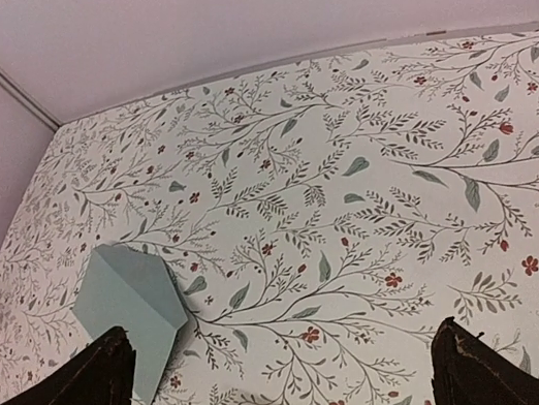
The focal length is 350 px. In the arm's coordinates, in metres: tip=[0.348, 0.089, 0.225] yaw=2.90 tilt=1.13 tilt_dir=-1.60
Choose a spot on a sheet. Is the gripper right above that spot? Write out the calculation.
Sheet: pixel (334, 205)
Going straight down, the gripper lands at: (388, 369)
Offset right in the image ≈ -0.033 m
Offset up in the image ≈ 0.172 m
Image right, in the arm's axes = (cos(yaw), sin(yaw)) = (cos(2.90), sin(2.90)) = (-0.971, 0.239)
Image up, in the arm's axes = (-sin(yaw), cos(yaw)) = (-0.239, -0.971)
Move = offset right × image right + offset up × image up = -0.033 × (-0.971, 0.239) + 0.172 × (-0.239, -0.971) = (-0.009, -0.175) m
Target = tip + move = (0.348, 0.089) + (-0.009, -0.175) = (0.339, -0.086) m
Length of the move = √((-0.009)² + (-0.175)²) = 0.175 m
Lined up (within 0.02 m)? 0.175 ≥ 0.02, so no
